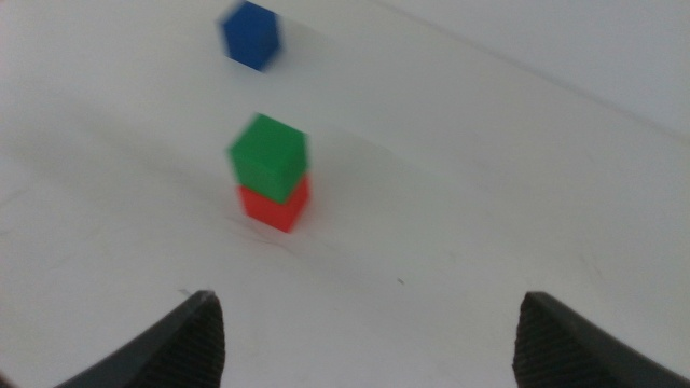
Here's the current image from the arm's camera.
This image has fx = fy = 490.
1. Which is the far one, the surface at (647, 54) or the green cube seen at (267, 158)?
It would be the surface at (647, 54).
2. How far is the green cube seen at (267, 158) to the surface at (474, 223)?
It comes to 23.9 cm.
3. From the camera's viewpoint, is the surface at (65, 42) closer in than the red cube seen at (283, 216)? (yes/no)
No.
4. How far is the surface at (14, 53) from where the picture was taken?
It's roughly 61.5 cm from the lens.
5. Depth of the surface at (474, 223) from the viewer?
The surface at (474, 223) sits about 51.8 cm away.
6. i need the depth for the surface at (326, 191)
It's 52.8 cm away.
7. In this image, is the surface at (577, 177) over 20 cm away from the camera? (yes/no)
Yes.
8. Judging from the image, how far is the red cube seen at (283, 216) from the surface at (577, 177)?
Around 33.7 cm.
